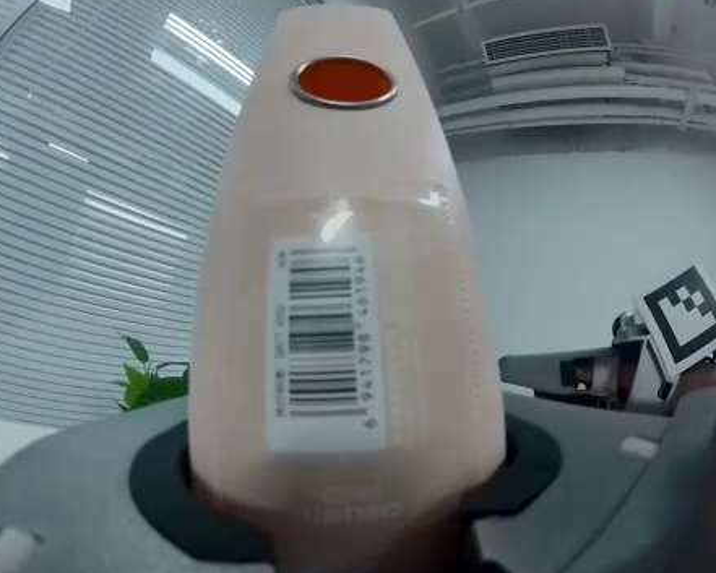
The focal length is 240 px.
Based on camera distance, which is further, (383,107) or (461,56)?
(461,56)

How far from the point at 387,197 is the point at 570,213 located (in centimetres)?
225.3

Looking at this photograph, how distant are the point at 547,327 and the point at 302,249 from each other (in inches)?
78.24

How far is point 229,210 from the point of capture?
0.219ft

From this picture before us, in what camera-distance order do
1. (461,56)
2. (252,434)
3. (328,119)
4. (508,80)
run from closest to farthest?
1. (252,434)
2. (328,119)
3. (508,80)
4. (461,56)

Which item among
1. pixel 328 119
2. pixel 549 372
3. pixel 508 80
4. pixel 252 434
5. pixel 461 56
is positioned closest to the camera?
pixel 252 434

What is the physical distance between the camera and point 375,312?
61mm

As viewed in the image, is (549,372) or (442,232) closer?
(442,232)

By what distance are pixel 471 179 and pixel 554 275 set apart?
1073 millimetres

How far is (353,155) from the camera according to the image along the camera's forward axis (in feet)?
0.242

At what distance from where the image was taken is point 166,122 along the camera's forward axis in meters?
0.435

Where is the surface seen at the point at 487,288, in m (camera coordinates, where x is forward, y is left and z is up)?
(1.712, -0.967, -0.023)

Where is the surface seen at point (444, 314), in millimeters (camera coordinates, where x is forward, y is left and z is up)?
(63, -23, -7)

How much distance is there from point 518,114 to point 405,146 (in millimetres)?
2270

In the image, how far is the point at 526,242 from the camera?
164.5 cm

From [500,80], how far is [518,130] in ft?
2.250

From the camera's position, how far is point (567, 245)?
1.500 meters

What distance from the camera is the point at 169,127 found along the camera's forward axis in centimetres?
44.7

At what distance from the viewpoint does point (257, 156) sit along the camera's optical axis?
72mm

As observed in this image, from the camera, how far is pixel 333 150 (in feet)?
0.242

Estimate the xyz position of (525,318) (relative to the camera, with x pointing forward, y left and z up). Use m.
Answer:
(1.565, -1.190, -0.248)

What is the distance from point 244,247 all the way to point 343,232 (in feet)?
0.091

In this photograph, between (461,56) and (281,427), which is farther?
(461,56)
